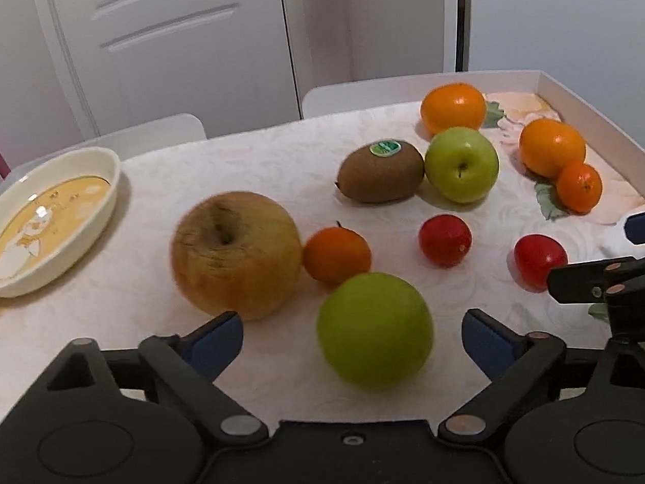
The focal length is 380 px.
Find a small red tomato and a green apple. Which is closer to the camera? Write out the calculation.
Small red tomato: at (445, 237), depth ≈ 22.2 cm
Green apple: at (374, 327), depth ≈ 15.4 cm
Compare the depths: 15.4 < 22.2
Answer: green apple
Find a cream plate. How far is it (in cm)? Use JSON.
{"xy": [47, 219], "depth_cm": 29.8}
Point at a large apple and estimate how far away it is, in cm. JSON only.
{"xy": [237, 246], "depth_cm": 18.1}
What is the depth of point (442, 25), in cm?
40.9
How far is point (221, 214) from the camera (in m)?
0.192
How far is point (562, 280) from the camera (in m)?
0.162
